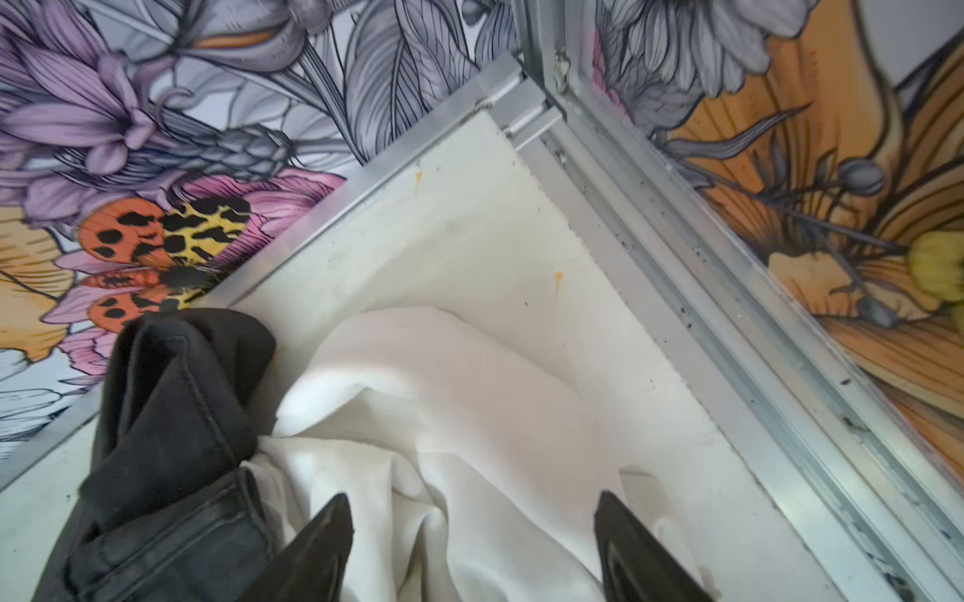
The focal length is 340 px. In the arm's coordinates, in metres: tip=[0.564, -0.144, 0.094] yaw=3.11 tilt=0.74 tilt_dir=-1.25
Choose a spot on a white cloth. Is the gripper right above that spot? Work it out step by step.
White cloth: at (463, 519)
Spot straight below the gripper: (490, 488)
Offset right in the picture ≈ -0.010 m
Offset up in the picture ≈ -0.010 m
Picture right, in the arm's axes = (cos(yaw), sin(yaw)) = (cos(3.11), sin(3.11)) = (-1.000, 0.032)
Picture up, in the arm's axes = (-sin(yaw), cos(yaw)) = (-0.032, -1.000)
Move = offset right × picture right + offset up × picture up = -0.010 × (-1.000, 0.032) + (-0.010) × (-0.032, -1.000) = (0.010, 0.010) m
New position = tip + move = (0.564, -0.144) + (0.010, 0.010) = (0.574, -0.134) m
Distance to move = √(0.010² + 0.010²) = 0.014 m
Lined up (within 0.02 m)? 0.014 < 0.02, so yes
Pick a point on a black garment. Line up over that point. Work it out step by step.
Black garment: at (165, 532)
Spot straight below the gripper: (490, 488)
Offset right in the picture ≈ -0.121 m
Offset up in the picture ≈ -0.017 m
Picture right, in the arm's axes = (cos(yaw), sin(yaw)) = (cos(3.11), sin(3.11)) = (-1.000, 0.032)
Picture up, in the arm's axes = (-sin(yaw), cos(yaw)) = (-0.032, -1.000)
Move = offset right × picture right + offset up × picture up = -0.121 × (-1.000, 0.032) + (-0.017) × (-0.032, -1.000) = (0.122, 0.013) m
New position = tip + move = (0.564, -0.144) + (0.122, 0.013) = (0.686, -0.131) m
Distance to move = √(0.122² + 0.013²) = 0.123 m
Lined up before the move (within 0.02 m)? 0.123 ≥ 0.02, so no
